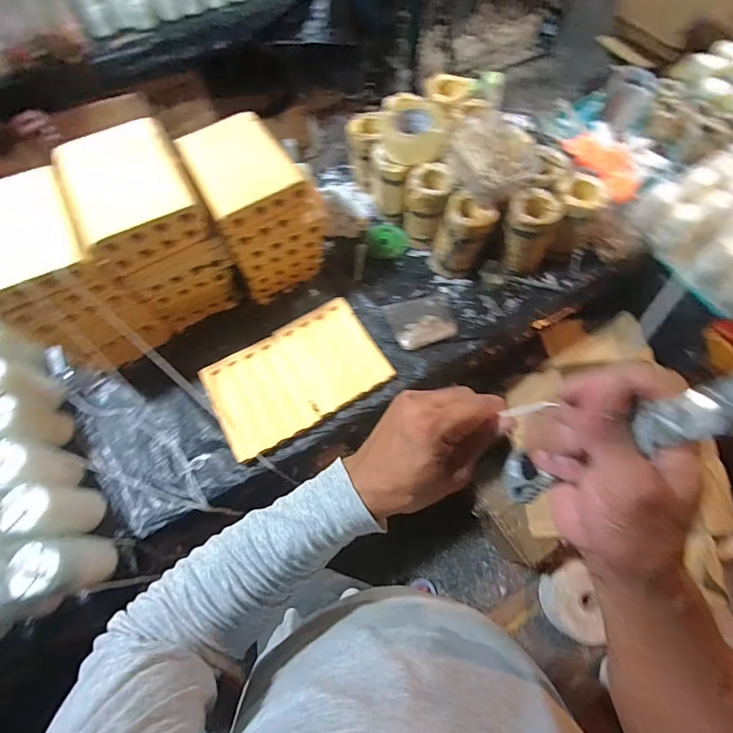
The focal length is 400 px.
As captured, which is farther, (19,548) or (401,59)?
(401,59)

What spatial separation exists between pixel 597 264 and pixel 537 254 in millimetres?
135

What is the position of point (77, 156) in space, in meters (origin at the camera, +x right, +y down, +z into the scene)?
(-0.429, -0.312, 0.593)

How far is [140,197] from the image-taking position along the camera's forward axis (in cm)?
57.5

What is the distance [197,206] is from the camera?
1.962 feet

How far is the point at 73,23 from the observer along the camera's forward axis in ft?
4.043

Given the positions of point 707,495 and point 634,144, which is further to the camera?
point 634,144

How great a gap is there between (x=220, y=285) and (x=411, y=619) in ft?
2.171

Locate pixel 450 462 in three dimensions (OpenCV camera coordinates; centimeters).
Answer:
(6.1, 6.9, 28.8)

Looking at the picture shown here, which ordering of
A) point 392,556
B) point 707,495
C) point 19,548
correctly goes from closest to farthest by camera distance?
point 19,548 → point 707,495 → point 392,556

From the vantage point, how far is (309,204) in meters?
0.685

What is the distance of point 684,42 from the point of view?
5.014ft

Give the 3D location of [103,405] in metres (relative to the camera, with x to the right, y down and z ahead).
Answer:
(-0.500, 0.073, 0.758)

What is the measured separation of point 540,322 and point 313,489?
743 mm

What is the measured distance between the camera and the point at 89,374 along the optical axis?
30.06 inches

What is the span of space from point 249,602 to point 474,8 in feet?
8.460

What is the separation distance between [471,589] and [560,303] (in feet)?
3.038

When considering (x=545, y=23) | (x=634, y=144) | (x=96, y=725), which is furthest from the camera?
(x=545, y=23)

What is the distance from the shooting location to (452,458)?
0.946ft

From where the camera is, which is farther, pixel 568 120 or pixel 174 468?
pixel 568 120

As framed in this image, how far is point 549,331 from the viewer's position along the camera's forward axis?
3.017ft

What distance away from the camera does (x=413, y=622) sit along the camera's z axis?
321mm

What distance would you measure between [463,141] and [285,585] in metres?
0.734
